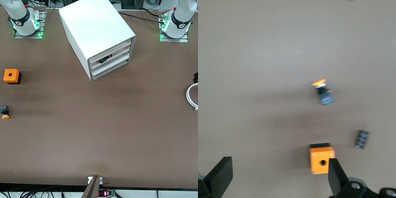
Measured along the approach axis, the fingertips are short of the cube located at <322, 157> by 34 cm.
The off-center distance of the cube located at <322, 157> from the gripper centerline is 11 cm to the right.
